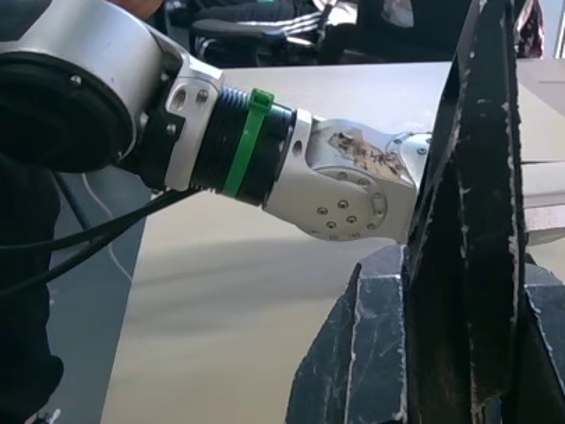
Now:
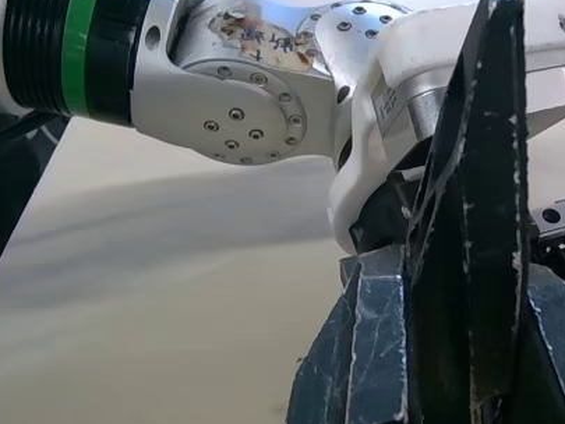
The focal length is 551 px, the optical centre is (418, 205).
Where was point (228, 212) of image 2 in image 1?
[305, 268]
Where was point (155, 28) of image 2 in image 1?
[299, 142]
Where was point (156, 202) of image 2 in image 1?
[246, 257]
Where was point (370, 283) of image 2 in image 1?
on the gripper
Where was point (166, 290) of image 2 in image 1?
[270, 324]
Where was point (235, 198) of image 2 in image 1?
[308, 258]
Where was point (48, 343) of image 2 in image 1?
[189, 358]
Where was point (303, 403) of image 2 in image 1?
on the gripper
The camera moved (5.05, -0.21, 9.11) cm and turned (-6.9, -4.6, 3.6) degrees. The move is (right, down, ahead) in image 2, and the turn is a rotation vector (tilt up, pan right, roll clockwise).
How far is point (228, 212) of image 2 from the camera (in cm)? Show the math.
Same point in image 1: (305, 268)
Lens distortion: small
Corrected for the turn = (305, 268) rotated by (6.9, 4.6, -3.6) degrees = (353, 206)
Parallax in x = 353 - 228 = 125 px
Pixels from centre = 353 - 418 = -65 px
Depth = (focal length * move right - pixels from centre * move ahead) / parallax = (551 * 5.05 - (-65) * 9.11) / 125 = (2782.55 - (-592.15)) / 125 = 3374.7 / 125 = 27.0 cm
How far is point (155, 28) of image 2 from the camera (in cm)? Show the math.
Same point in image 1: (299, 142)
Lens distortion: small
Corrected for the turn = (299, 142) rotated by (6.9, 4.6, -3.6) degrees = (337, 81)
Parallax in x = 337 - 155 = 182 px
Pixels from centre = 337 - 418 = -81 px
Depth = (focal length * move right - pixels from centre * move ahead) / parallax = (551 * 5.05 - (-81) * 9.11) / 182 = (2782.55 - (-737.91)) / 182 = 3520.46 / 182 = 19.3 cm
